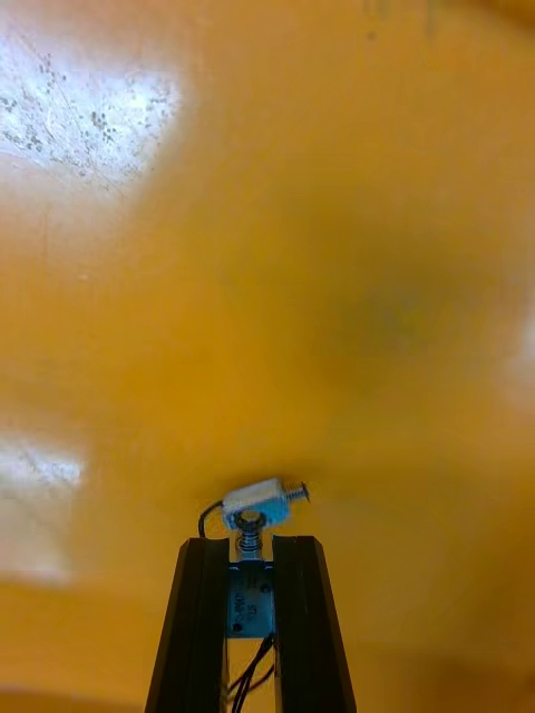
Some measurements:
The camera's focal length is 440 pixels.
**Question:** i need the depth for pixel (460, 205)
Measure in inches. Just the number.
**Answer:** 5.0

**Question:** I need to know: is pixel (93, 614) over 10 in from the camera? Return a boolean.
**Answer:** false

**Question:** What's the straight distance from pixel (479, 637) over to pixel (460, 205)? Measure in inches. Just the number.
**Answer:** 6.8

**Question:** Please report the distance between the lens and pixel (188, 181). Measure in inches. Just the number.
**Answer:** 4.8

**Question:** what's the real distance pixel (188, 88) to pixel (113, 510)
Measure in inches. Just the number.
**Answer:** 5.3

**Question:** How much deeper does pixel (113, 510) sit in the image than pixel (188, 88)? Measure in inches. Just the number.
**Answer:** 1.4

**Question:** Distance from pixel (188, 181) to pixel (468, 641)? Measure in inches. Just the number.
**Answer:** 8.1

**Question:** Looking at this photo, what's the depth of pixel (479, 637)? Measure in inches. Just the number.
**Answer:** 7.0

